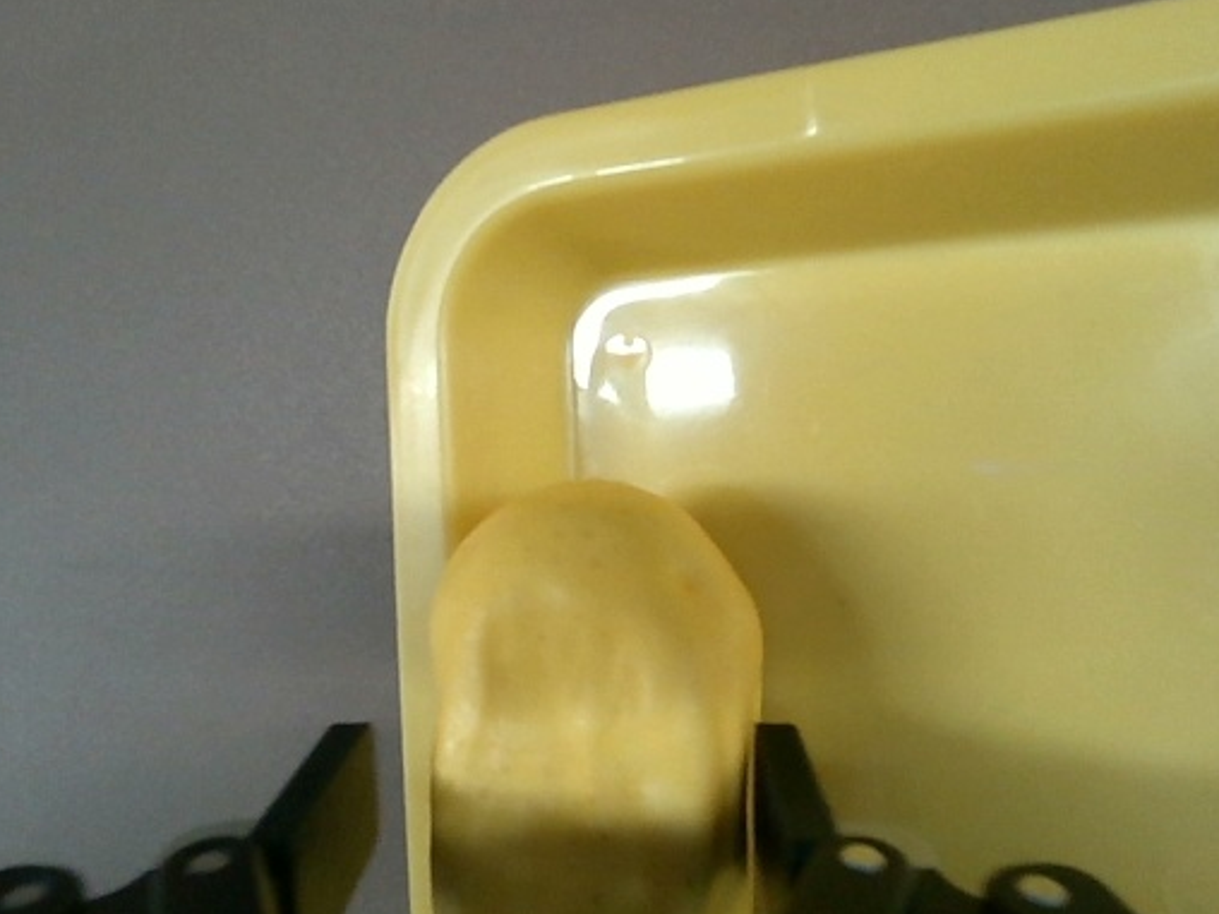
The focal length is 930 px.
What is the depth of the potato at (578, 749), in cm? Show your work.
True size ~ 4.9 cm
Endpoints: (430, 749), (752, 749)
Apparent size = 752 - 430 = 322 px
Distance = focal length * true size / apparent size = 930 * 4.9 / 322 = 14.2 cm
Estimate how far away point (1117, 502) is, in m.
0.154
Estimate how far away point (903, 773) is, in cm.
17.0
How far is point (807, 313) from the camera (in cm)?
17.6
